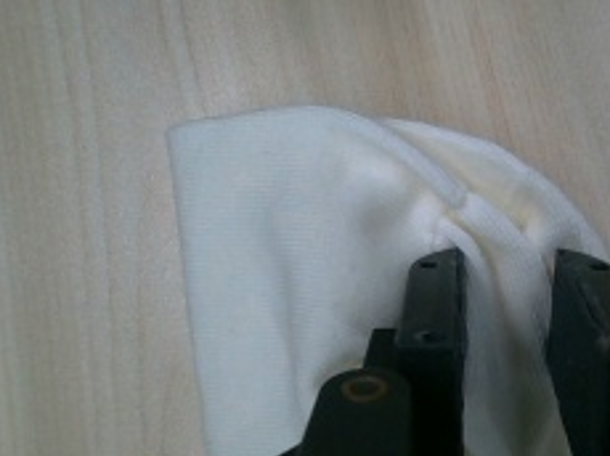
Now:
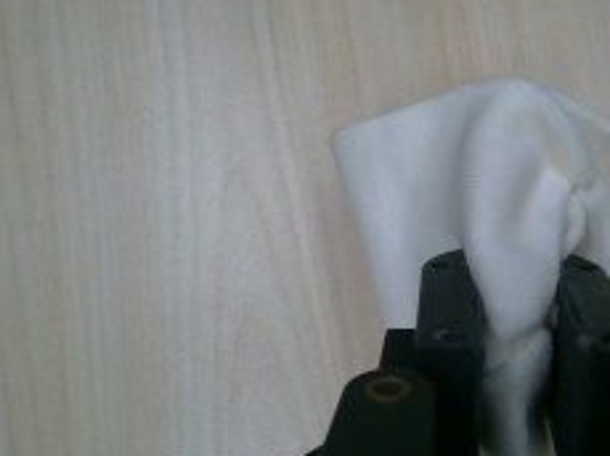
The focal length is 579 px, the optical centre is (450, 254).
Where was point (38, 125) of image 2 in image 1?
out of view
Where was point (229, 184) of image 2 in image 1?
[146, 211]
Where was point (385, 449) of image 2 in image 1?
on the gripper
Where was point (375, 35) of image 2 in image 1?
[305, 20]
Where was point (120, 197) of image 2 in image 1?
[23, 238]
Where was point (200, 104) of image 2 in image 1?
[108, 121]
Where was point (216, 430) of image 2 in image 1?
out of view
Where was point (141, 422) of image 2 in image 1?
out of view
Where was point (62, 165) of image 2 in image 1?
out of view
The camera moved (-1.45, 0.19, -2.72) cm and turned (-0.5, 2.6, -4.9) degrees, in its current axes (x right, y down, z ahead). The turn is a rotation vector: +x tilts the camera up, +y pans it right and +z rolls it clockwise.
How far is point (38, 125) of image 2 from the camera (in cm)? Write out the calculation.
In image 1: out of view, so can't triangulate
Estimated depth ≈ 15.5 cm
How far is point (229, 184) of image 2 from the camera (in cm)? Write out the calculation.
In image 1: (146, 211)
Lens distortion: small
Corrected for the turn = (146, 211) rotated by (0.5, -2.6, 4.9) degrees = (117, 177)
Parallax in x = 117 - 229 = -112 px
Pixels from centre = 117 - 450 = -333 px
Depth = (focal length * move right - pixels from centre * move ahead) / parallax = (579 * (-1.45) - (-333) * (-2.72)) / (-112) = (-839.55 - 905.76) / (-112) = -1745.31 / (-112) = 15.6 cm
